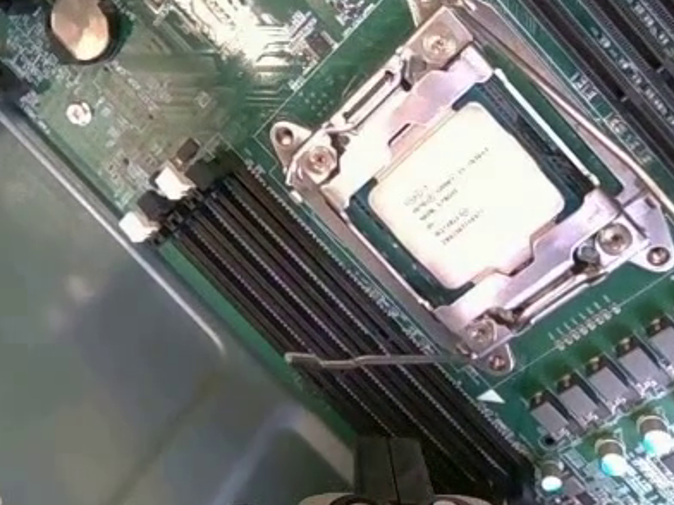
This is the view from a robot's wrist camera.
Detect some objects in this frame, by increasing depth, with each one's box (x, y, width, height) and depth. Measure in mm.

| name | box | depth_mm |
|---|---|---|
| cylindrical capacitor | [638, 414, 34, 41] | 195 |
| cylindrical capacitor | [595, 438, 34, 40] | 201 |
| cylindrical capacitor | [538, 460, 26, 35] | 211 |
| black RAM slot | [172, 163, 359, 335] | 211 |

